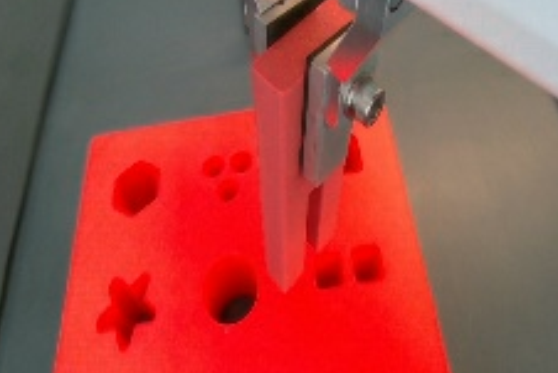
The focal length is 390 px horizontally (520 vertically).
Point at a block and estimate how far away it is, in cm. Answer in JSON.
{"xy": [179, 347], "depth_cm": 23.0}
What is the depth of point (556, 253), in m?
0.290
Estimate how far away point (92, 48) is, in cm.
42.5
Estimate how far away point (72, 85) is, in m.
0.402
